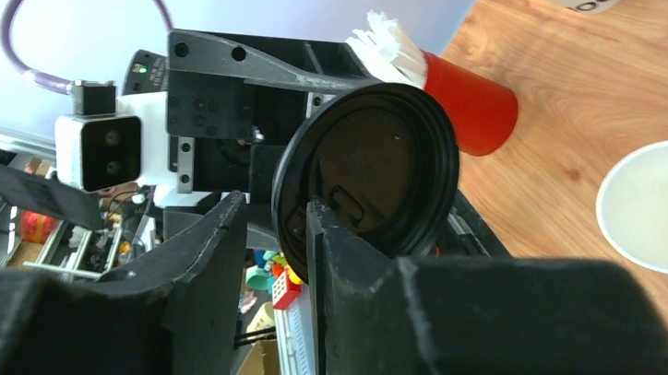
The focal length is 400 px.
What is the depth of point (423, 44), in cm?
76.7
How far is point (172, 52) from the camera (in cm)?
21.0
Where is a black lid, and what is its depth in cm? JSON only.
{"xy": [369, 158], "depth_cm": 16.5}
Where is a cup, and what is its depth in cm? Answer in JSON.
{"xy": [641, 195], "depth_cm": 28.1}
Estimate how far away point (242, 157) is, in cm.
25.6
